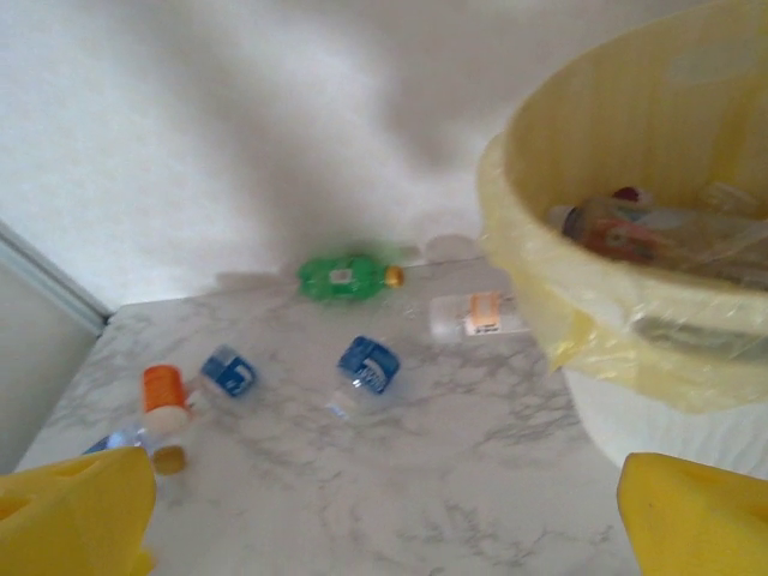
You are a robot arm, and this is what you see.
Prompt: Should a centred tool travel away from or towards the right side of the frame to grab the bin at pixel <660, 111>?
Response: towards

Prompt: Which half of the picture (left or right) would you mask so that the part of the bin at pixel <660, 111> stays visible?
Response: left

